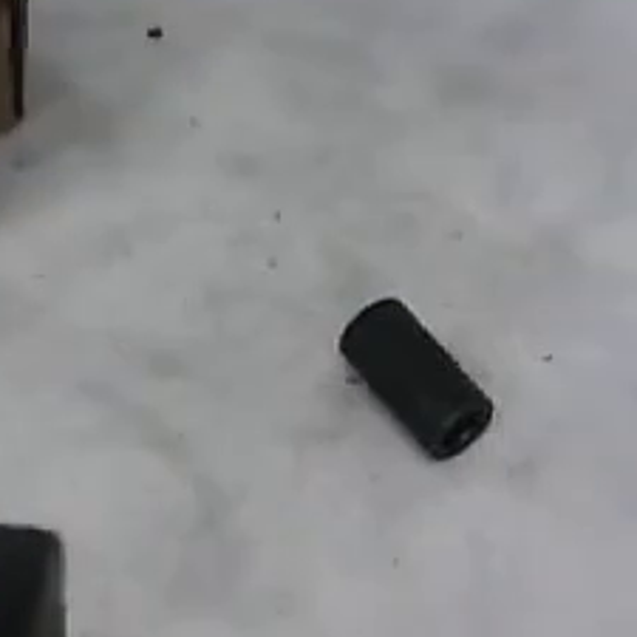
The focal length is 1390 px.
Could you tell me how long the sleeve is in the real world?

Roughly 1.5 inches

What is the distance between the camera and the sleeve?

Roughly 11.8 inches

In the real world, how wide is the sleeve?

Roughly 0.7 inches

